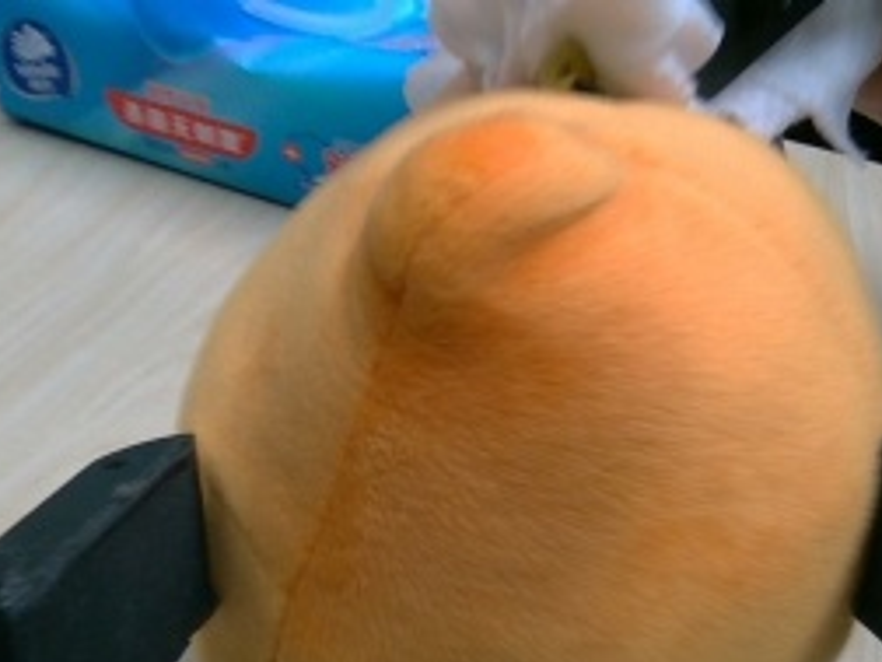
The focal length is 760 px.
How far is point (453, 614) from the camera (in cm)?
7.8
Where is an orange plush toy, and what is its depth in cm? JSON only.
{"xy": [540, 408], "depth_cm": 7.4}
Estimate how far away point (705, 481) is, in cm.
8.1
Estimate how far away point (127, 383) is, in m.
0.212
